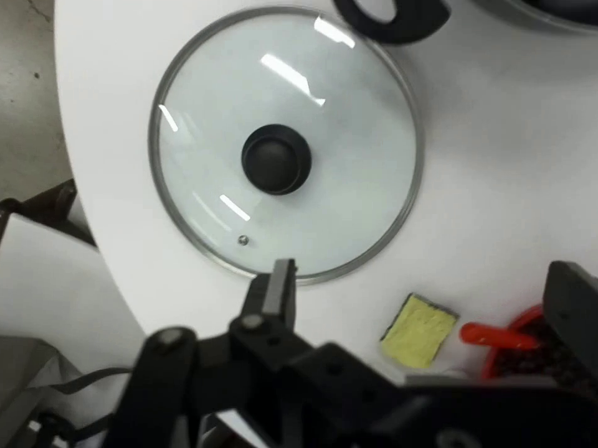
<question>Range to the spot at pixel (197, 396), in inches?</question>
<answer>around 4.3 in</answer>
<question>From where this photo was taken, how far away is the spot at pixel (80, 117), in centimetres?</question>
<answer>around 44.5 cm</answer>
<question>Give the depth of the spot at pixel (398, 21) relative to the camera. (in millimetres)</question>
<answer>around 267 mm</answer>
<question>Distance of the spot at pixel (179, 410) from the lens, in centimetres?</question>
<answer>around 8.9 cm</answer>
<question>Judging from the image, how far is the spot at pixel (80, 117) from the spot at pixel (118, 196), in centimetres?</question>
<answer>around 8.0 cm</answer>
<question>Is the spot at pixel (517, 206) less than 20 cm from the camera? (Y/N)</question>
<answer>N</answer>
